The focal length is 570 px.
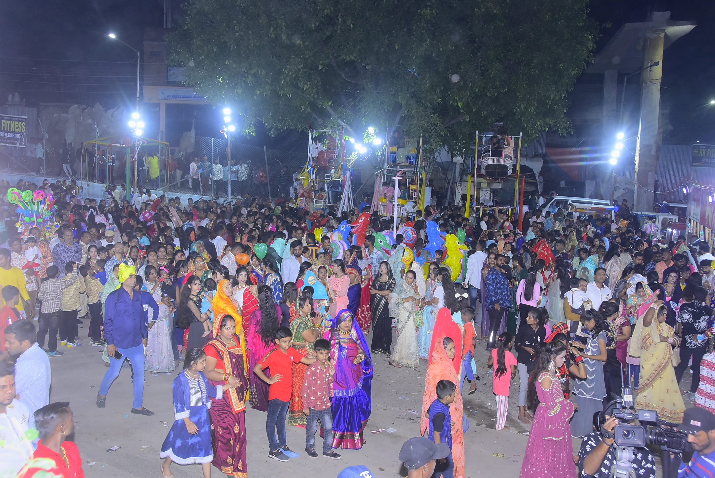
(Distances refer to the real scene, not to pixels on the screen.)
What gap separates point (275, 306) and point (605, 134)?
27.2m

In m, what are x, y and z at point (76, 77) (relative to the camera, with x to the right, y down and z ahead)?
(-17.90, -10.31, 36.12)

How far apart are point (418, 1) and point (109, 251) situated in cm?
1233

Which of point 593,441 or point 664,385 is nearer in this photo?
point 593,441

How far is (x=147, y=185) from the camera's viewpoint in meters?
22.7

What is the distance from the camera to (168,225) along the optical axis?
1302cm

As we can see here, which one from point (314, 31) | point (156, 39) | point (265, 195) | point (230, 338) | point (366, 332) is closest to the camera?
point (230, 338)

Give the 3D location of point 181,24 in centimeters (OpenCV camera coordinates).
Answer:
(-643, -784, 2072)

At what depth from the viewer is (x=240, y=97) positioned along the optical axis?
19125 mm

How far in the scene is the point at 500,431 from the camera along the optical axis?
6.55 meters

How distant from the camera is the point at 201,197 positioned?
70.1ft

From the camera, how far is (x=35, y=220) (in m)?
12.0

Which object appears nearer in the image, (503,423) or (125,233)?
(503,423)

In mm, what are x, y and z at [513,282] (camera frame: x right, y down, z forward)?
(2542, 707, 9250)

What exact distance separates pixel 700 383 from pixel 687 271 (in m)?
4.72

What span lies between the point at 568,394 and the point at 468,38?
13.7 m

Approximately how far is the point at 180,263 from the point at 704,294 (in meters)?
7.26

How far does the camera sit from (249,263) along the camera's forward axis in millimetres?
8789

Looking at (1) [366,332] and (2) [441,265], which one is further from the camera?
(1) [366,332]

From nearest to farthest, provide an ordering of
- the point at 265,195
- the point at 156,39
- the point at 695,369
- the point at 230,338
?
the point at 230,338, the point at 695,369, the point at 265,195, the point at 156,39

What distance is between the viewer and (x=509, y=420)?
6863 millimetres

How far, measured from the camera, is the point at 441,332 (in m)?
6.00

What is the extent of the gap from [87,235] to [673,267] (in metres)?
9.82
